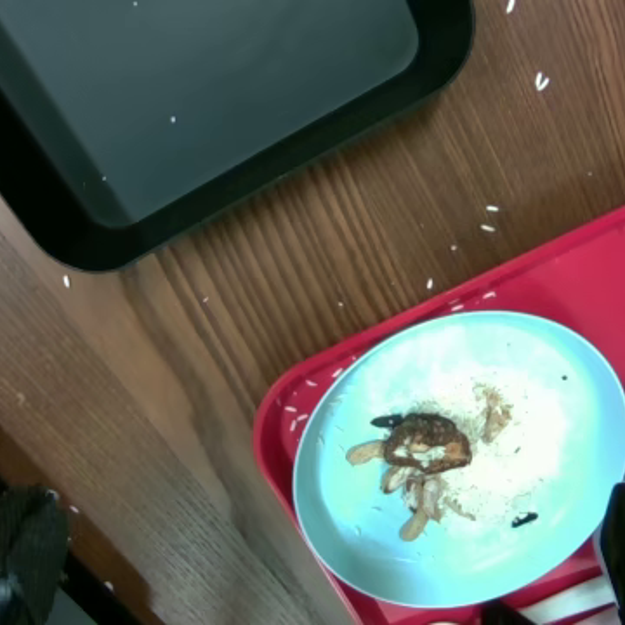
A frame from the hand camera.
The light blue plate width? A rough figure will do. 184 millimeters.
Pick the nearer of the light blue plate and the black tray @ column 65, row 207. The black tray.
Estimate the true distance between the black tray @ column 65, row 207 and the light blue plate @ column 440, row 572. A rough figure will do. 283 millimeters.
